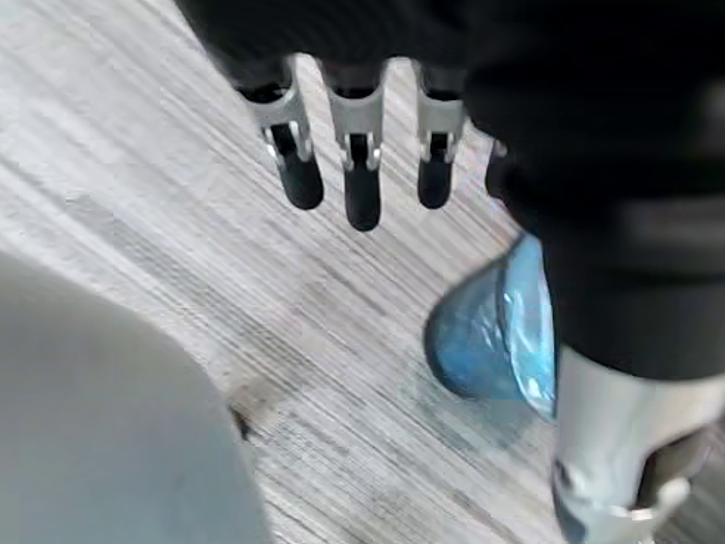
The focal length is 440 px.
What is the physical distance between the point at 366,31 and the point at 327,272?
542 millimetres

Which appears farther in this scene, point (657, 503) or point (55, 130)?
point (55, 130)

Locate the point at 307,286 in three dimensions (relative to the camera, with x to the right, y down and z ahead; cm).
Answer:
(-7.1, 1.9, 59.3)

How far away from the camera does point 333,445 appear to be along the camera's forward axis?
0.545 m

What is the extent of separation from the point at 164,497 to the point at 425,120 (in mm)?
132

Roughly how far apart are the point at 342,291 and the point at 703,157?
56.9 centimetres

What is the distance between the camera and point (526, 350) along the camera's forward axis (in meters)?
0.363

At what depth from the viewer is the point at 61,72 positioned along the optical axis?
58.1cm

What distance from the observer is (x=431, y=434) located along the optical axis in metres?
0.586

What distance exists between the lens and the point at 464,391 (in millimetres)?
579

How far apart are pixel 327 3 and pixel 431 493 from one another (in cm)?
60.5

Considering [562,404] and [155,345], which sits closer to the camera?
[562,404]

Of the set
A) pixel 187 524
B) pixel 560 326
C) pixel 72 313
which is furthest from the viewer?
pixel 187 524

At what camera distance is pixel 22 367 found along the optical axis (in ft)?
0.285

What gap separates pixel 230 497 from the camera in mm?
148

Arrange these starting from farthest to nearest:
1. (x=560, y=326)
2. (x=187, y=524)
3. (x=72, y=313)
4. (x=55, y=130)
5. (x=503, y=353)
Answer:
(x=55, y=130), (x=503, y=353), (x=187, y=524), (x=72, y=313), (x=560, y=326)

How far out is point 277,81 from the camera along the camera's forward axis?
0.394 ft

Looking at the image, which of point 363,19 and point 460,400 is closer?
point 363,19

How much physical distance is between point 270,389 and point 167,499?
43.6 centimetres

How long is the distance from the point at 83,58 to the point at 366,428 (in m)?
0.574

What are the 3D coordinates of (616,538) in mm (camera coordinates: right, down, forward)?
(43, 45, 68)

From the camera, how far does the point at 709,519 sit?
2.197 ft

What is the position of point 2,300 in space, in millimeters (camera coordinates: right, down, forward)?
(-66, 5, 90)
